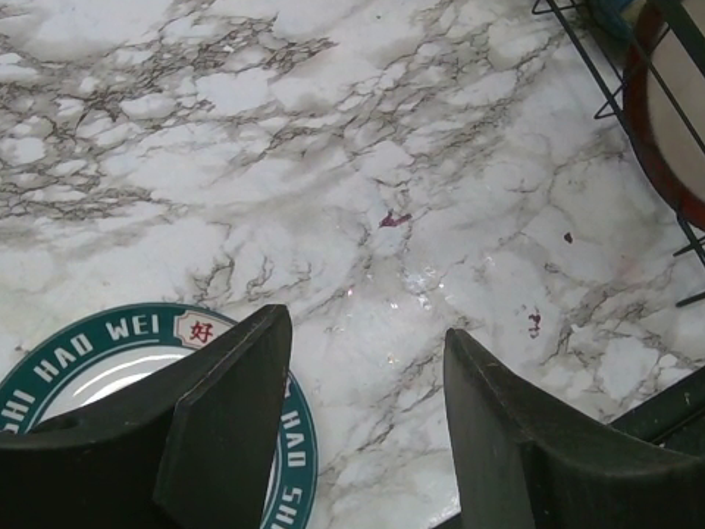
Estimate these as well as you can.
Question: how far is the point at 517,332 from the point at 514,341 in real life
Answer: approximately 0.8 cm

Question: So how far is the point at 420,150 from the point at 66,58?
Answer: approximately 28.6 cm

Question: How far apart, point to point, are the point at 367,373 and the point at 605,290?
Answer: approximately 20.8 cm

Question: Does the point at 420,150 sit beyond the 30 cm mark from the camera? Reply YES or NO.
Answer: YES

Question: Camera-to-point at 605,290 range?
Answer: approximately 45.5 cm

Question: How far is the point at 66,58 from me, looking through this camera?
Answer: approximately 45.2 cm

